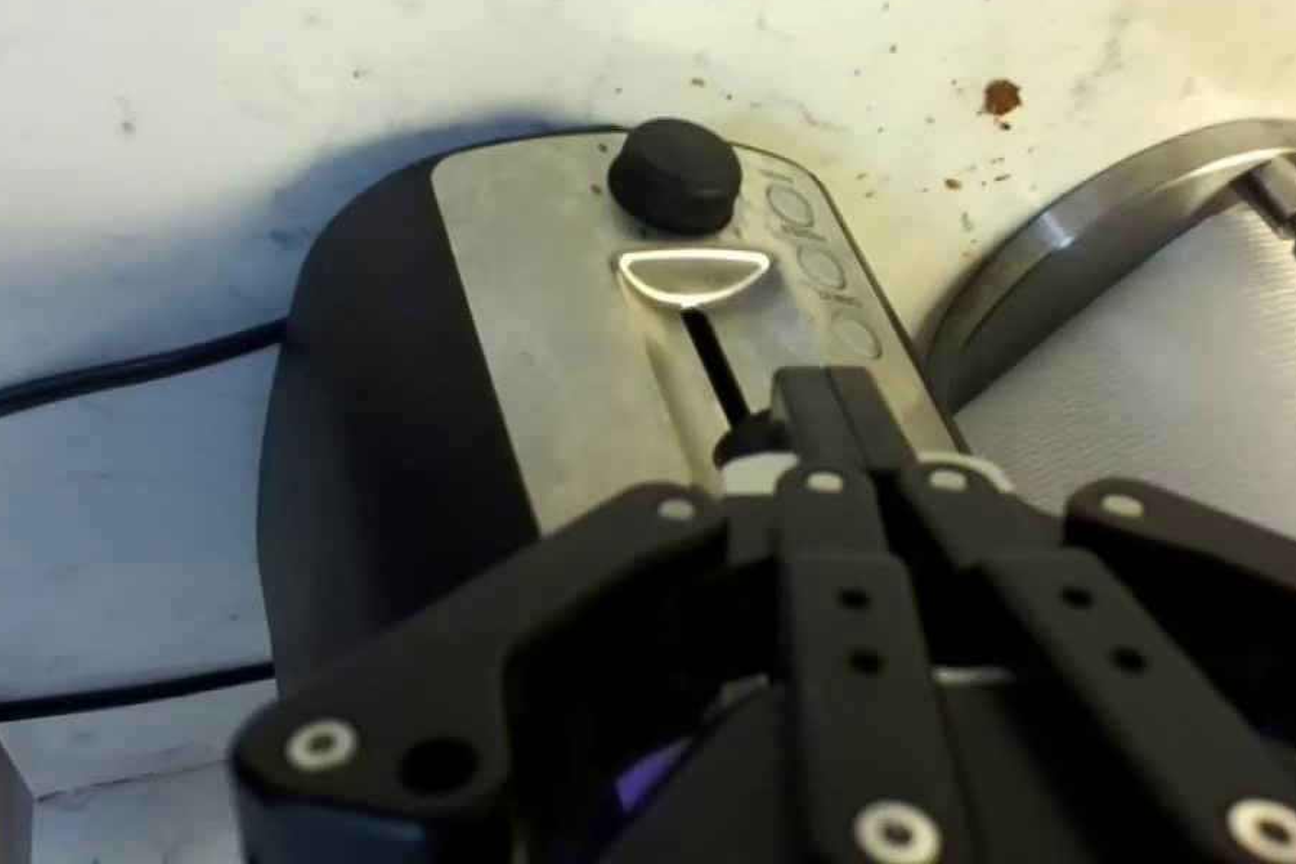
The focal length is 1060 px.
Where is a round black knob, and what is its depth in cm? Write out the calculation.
Pixel: (675, 174)
Edges: (615, 159), (738, 193)
Size in pixels = √((738 - 615)² + (193 - 159)²) = 128 px
True size ≈ 2.7 cm
Distance from the camera = focal length × true size / size in pixels = 1060 × 2.7 / 128 = 22.4 cm
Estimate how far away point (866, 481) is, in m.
0.132
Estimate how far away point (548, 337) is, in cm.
20.1
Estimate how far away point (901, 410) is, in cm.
20.8
